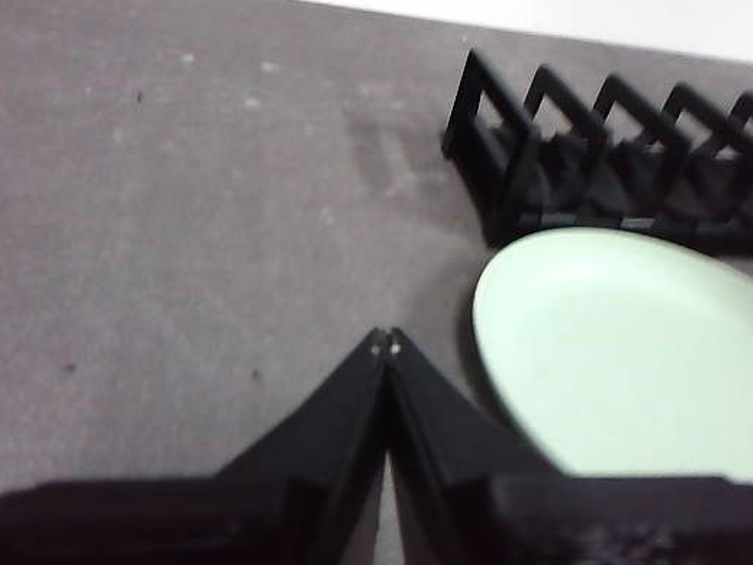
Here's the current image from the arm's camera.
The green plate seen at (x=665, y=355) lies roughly 10.2 in from the fingertips.
